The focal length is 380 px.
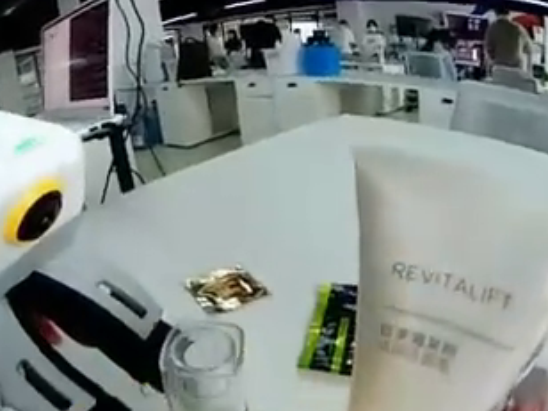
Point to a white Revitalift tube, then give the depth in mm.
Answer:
(451,319), 82 mm

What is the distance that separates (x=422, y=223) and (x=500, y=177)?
0.02 metres

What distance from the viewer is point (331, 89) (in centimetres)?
276.2

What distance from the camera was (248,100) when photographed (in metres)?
3.04

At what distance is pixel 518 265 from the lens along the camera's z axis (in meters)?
0.07

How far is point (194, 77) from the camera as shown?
11.502 feet

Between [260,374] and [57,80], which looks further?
[57,80]

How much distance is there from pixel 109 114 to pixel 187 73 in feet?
10.45

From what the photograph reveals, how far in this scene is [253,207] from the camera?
52.7 centimetres

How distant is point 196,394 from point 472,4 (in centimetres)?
560.6

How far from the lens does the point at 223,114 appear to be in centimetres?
375.7

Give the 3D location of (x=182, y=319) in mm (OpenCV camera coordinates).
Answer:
(-79, 99, 309)

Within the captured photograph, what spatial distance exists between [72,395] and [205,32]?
554.7cm

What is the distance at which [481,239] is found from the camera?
0.07 meters

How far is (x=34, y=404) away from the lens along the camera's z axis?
0.10 meters

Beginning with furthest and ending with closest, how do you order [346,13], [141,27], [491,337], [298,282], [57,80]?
[346,13] → [141,27] → [57,80] → [298,282] → [491,337]

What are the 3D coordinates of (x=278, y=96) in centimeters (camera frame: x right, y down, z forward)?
(5.5, -84.8, 284.9)

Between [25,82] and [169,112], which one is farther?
[25,82]
